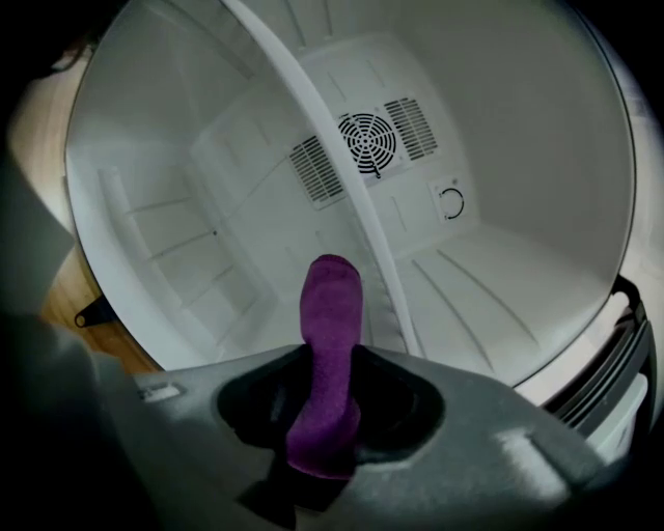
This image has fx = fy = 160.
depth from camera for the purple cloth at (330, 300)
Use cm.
10.5 cm
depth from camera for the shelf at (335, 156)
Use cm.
4.7 cm
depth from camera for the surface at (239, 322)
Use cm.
20.2 cm
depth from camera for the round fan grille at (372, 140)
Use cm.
16.3 cm
